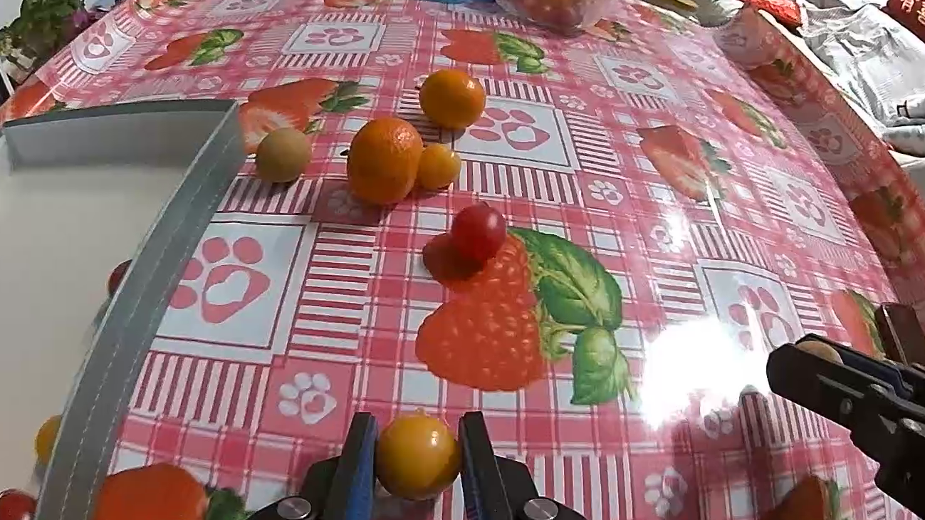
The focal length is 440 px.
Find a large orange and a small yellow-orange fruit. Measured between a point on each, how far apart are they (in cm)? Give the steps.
Large orange: at (385, 159), depth ≈ 16.9 cm
Small yellow-orange fruit: at (418, 459), depth ≈ 10.1 cm
Offset across the image ≈ 9.7 cm
Depth offset = 16.9 − 10.1 = 6.8 cm
Total distance = √(offset across the image² + depth offset²) = √(9.7² + 6.8²) = 11.8 cm
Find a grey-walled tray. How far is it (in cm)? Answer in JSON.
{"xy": [179, 246], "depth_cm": 16.0}
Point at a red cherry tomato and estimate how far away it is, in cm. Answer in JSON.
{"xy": [478, 231], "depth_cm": 16.5}
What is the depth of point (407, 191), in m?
0.182
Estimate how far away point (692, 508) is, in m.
0.125
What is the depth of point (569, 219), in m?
0.197
